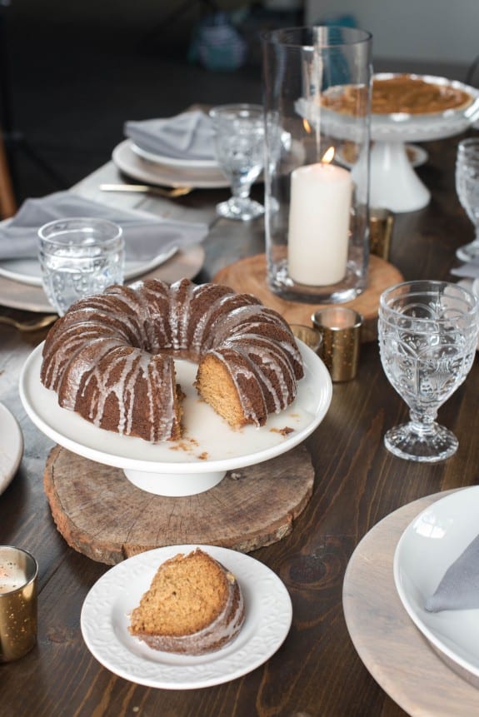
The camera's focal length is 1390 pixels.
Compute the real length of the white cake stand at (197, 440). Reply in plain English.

Around 0.9 ft long.

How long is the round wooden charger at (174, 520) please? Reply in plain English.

Looks like 0.8 ft.

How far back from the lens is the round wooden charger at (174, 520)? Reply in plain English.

4.4 ft, roughly.

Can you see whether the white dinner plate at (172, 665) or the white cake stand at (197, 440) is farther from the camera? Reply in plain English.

I think the white cake stand.

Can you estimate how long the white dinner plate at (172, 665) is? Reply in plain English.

It comes to about 0.6 ft.

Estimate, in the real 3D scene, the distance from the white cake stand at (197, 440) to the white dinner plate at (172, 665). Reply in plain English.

Approximately 0.9 ft.

